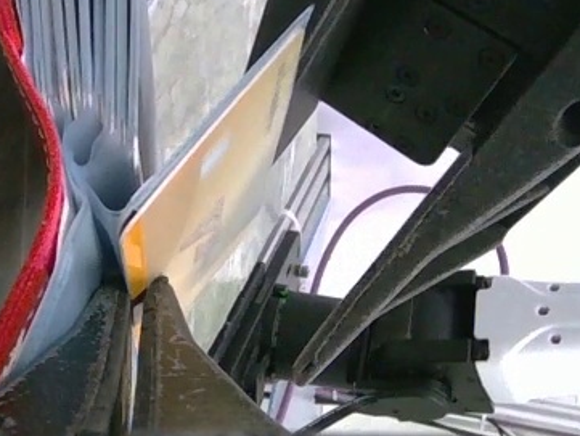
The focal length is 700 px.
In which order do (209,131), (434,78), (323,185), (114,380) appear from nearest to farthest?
(114,380), (209,131), (434,78), (323,185)

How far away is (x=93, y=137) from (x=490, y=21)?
0.10 metres

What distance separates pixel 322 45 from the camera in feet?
0.54

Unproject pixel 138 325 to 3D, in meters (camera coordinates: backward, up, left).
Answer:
(-0.121, -0.019, 0.027)

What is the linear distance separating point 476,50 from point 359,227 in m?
0.60

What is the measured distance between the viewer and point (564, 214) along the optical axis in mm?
712

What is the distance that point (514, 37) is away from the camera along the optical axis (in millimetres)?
169

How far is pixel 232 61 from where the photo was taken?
0.38 meters

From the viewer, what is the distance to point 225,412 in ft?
0.26

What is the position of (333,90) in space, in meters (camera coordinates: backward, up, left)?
(-0.207, 0.037, -0.012)

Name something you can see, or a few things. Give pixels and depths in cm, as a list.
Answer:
- tan-orange card (216, 164): 13.6 cm

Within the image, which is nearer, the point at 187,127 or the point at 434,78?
the point at 434,78

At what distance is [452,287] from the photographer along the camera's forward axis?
0.46 metres

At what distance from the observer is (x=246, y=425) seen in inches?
2.97

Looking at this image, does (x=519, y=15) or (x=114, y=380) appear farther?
(x=519, y=15)

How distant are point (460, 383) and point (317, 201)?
29.7 cm

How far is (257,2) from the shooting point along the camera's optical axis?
1.359ft

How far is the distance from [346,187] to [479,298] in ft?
1.10
